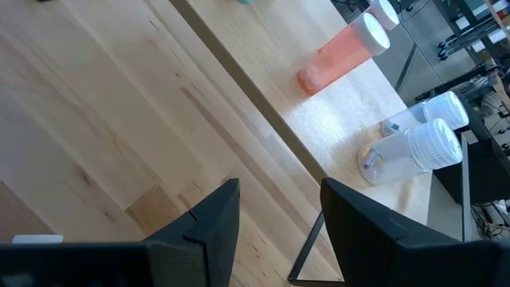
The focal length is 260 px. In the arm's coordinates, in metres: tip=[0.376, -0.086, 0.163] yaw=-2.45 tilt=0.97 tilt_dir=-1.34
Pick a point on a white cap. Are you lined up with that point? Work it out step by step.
White cap: pixel (443, 108)
Where the gripper would land, going straight down: (169, 234)
Offset right in the image ≈ 0.160 m
Offset up in the image ≈ 0.091 m
Image right, in the arm's axes = (cos(yaw), sin(yaw)) = (cos(-2.45), sin(-2.45)) = (-0.770, -0.638)
Image up, in the arm's axes = (-sin(yaw), cos(yaw)) = (0.638, -0.770)
Move = offset right * image right + offset up * image up = 0.160 * (-0.770, -0.638) + 0.091 * (0.638, -0.770) = (-0.065, -0.172) m
Goal = tip + move = (0.376, -0.086) + (-0.065, -0.172) = (0.311, -0.258) m
Distance to move = sqrt((-0.065)^2 + (-0.172)^2) = 0.184 m
Lined up (within 0.02 m)? 0.184 >= 0.02, so no
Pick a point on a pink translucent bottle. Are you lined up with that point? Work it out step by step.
Pink translucent bottle: pixel (360, 42)
Where the gripper would land, going straight down: (169, 234)
Offset right in the image ≈ 0.050 m
Offset up in the image ≈ 0.098 m
Image right, in the arm's axes = (cos(yaw), sin(yaw)) = (cos(-2.45), sin(-2.45)) = (-0.770, -0.638)
Image up, in the arm's axes = (-sin(yaw), cos(yaw)) = (0.638, -0.770)
Move = offset right * image right + offset up * image up = 0.050 * (-0.770, -0.638) + 0.098 * (0.638, -0.770) = (0.024, -0.107) m
Goal = tip + move = (0.376, -0.086) + (0.024, -0.107) = (0.400, -0.193) m
Distance to move = sqrt(0.024^2 + (-0.107)^2) = 0.110 m
Lined up (within 0.02 m)? 0.110 >= 0.02, so no
